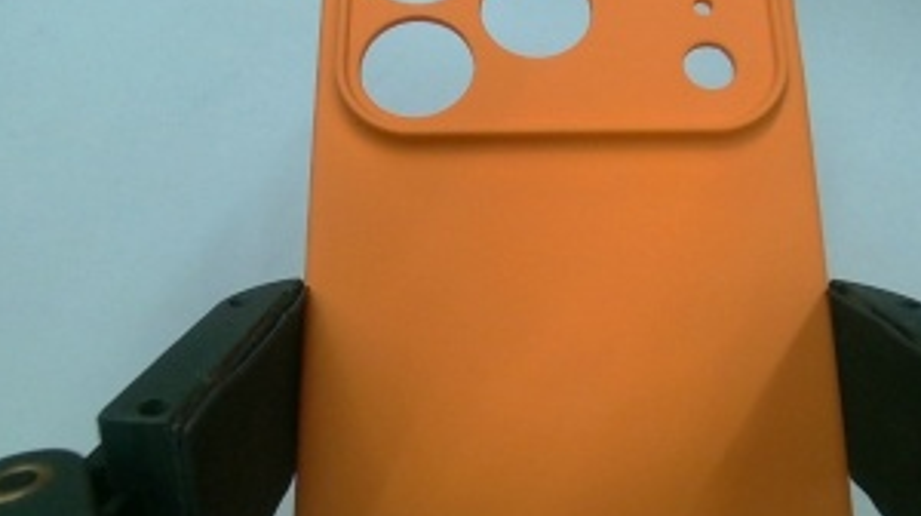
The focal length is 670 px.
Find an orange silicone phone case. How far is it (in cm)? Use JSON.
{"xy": [575, 474], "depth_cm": 7.9}
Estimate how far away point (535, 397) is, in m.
0.081
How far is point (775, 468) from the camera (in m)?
0.080
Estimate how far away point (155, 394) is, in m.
0.062
